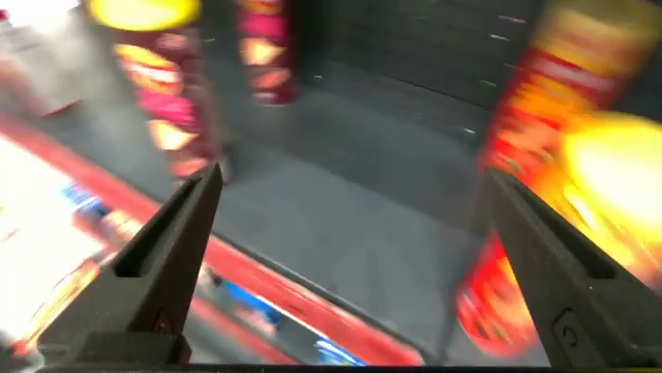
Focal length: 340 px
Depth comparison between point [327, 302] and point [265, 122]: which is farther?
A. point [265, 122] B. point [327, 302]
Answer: A
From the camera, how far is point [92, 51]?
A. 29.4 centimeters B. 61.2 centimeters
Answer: B
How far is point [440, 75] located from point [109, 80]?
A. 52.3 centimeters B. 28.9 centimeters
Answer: A
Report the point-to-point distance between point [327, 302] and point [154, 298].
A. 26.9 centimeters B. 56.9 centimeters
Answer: A
